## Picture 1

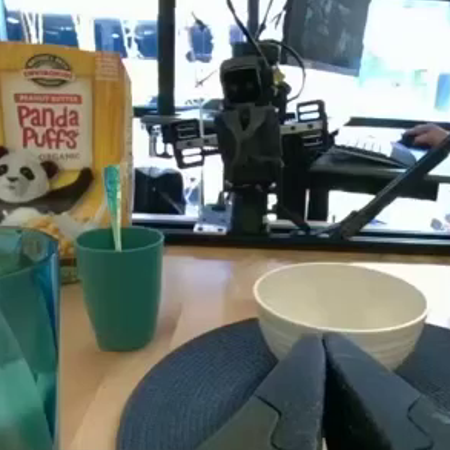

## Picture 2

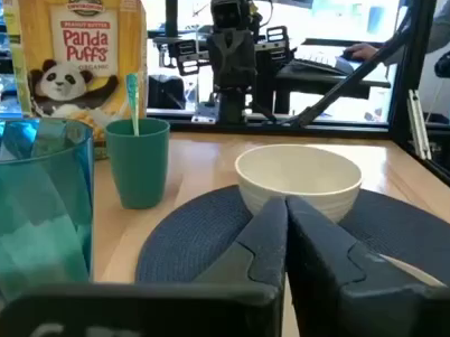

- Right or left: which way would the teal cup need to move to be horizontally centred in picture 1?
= right
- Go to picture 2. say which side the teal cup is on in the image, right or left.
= left
